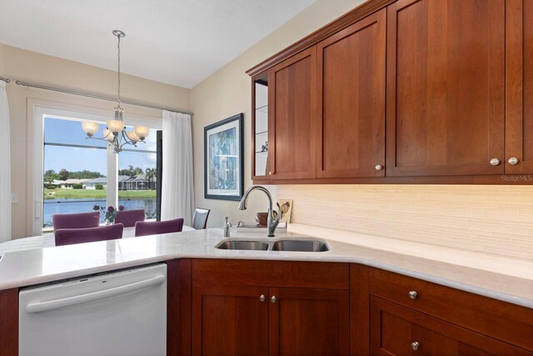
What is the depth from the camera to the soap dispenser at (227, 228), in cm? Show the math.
Edges: (227, 216), (225, 237)
Physical size across the line of sight ~ 16.4 cm
Size in pixels = sqrt((227 - 225)**2 + (237 - 216)**2) = 21 px
Focal length ~ 260 px
Depth = focal length * physical size / size in pixels = 260 * 16.4 / 21 = 203.0 cm
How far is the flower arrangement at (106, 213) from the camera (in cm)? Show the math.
Edges: (92, 209), (124, 210)
Physical size across the line of sight ~ 36.6 cm
Size in pixels = sqrt((124 - 92)**2 + (210 - 209)**2) = 32 px
Depth = focal length * physical size / size in pixels = 260 * 36.6 / 32 = 297.4 cm
